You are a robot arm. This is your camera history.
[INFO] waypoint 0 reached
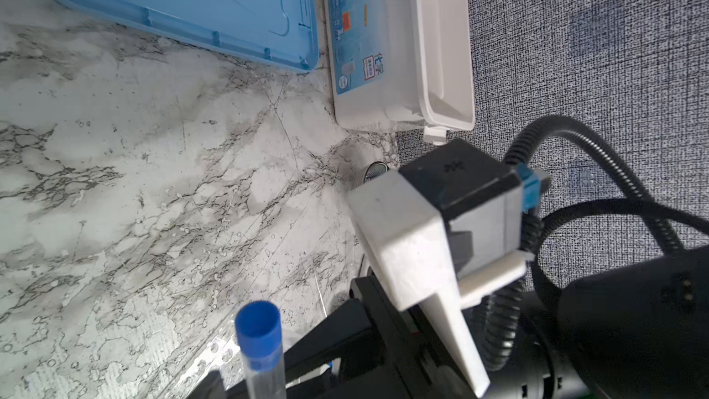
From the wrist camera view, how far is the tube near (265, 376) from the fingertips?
Right now, the tube near (265, 376) is 1.1 inches from the gripper tips.
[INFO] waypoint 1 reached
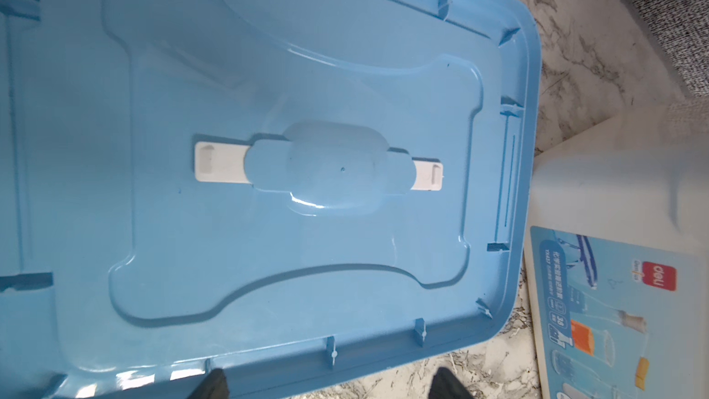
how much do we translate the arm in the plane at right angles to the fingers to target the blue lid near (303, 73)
Relative to where the gripper currently aims, the blue lid near (303, 73) lies 0.4 inches left and 3.0 inches up.
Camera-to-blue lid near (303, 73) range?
From where the picture was taken, the blue lid near (303, 73) is about 6.8 inches away.
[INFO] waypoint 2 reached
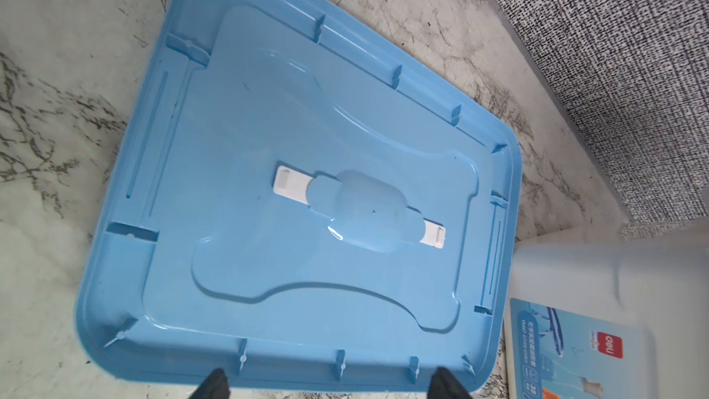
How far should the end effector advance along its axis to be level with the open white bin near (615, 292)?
Ignoring sideways offset, the open white bin near (615, 292) is ahead of the fingertips along the gripper's axis by 4.6 inches.
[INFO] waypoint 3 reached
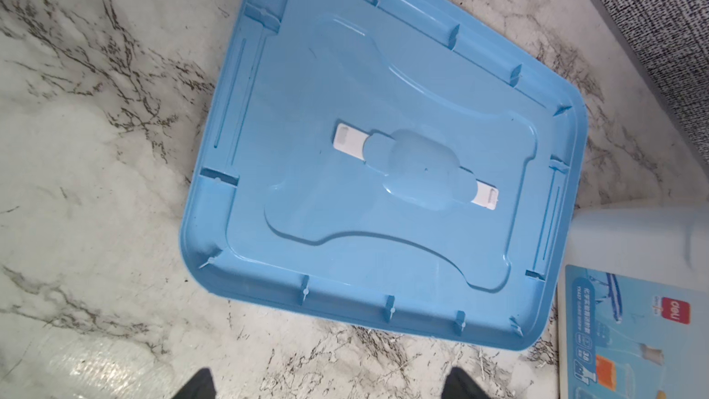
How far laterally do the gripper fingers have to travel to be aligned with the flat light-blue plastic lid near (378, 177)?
Laterally, the flat light-blue plastic lid near (378, 177) lies away from the gripper tips by 1.7 inches right.
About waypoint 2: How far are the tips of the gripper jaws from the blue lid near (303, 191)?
Measured from the fingertips, the blue lid near (303, 191) is 5.5 inches away.
